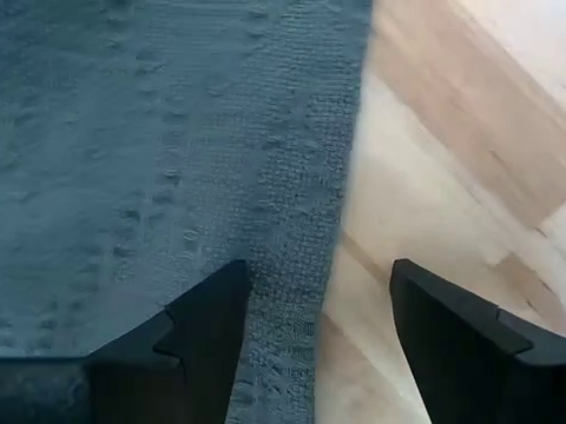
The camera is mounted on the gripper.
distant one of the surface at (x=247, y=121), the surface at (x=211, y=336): The surface at (x=247, y=121)
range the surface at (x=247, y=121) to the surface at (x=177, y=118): 2.1cm
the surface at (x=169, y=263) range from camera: 11.2cm
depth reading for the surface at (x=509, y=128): 10.3cm
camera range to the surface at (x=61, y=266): 11.6cm
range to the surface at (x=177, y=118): 11.1cm
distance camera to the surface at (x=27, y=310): 11.7cm
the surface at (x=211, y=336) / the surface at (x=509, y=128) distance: 9.3cm
